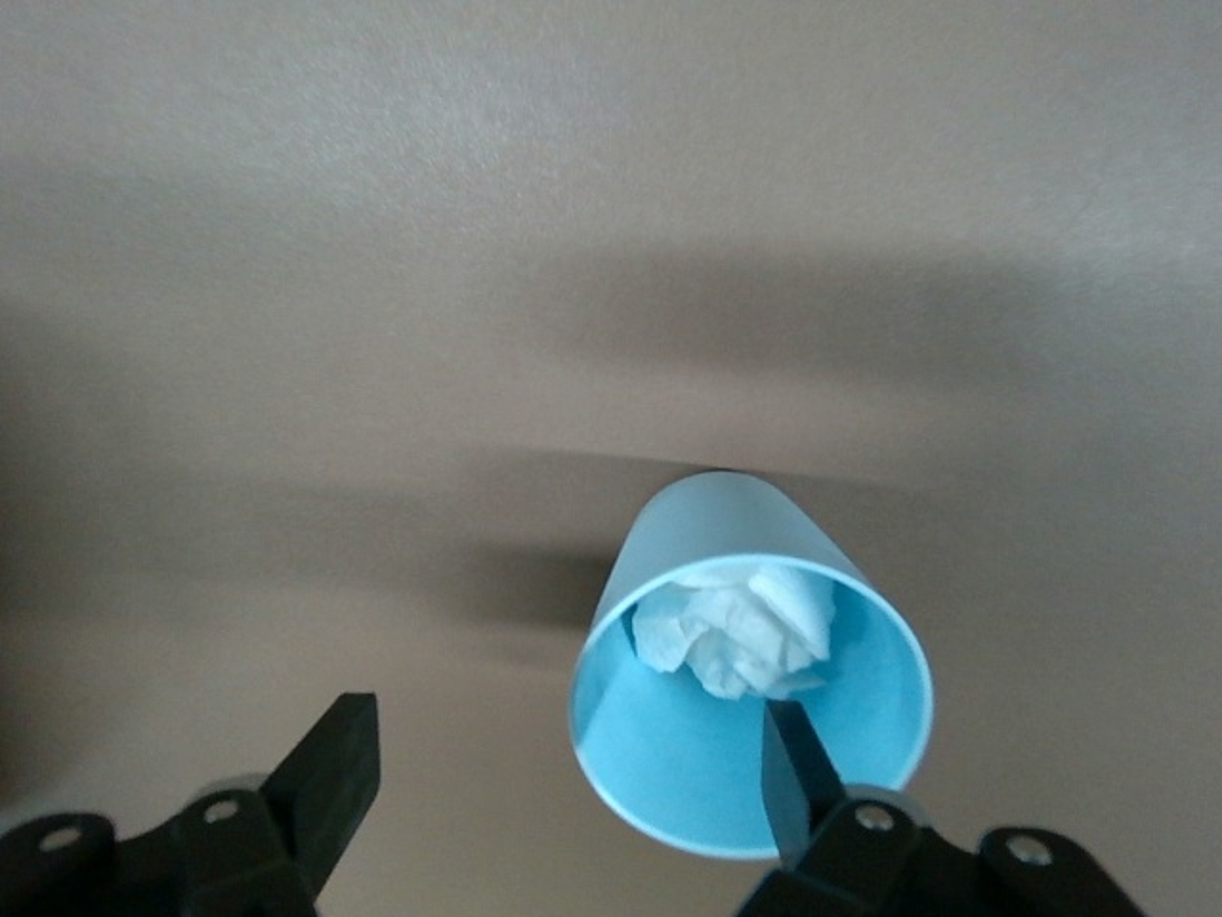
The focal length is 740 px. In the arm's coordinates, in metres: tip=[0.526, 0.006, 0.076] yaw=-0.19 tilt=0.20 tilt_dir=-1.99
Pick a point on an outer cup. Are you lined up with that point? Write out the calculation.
Outer cup: at (669, 753)
Where the gripper would land: (572, 737)
Gap right in the picture ≈ 0.023 m
Gap up in the picture ≈ -0.018 m
Picture right, in the arm's axes = (cos(yaw), sin(yaw)) = (cos(-0.19), sin(-0.19)) = (0.982, -0.189)
Picture up, in the arm's axes = (-sin(yaw), cos(yaw)) = (0.189, 0.982)
Move = gap right · picture right + gap up · picture up = 0.023 · (0.982, -0.189) + (-0.018) · (0.189, 0.982) = (0.019, -0.022) m
Goal = tip + move = (0.526, 0.006) + (0.019, -0.022) = (0.545, -0.016) m
Length of the move = √(0.019² + (-0.022)²) = 0.029 m
Lined up (within 0.02 m)? 0.029 ≥ 0.02, so no
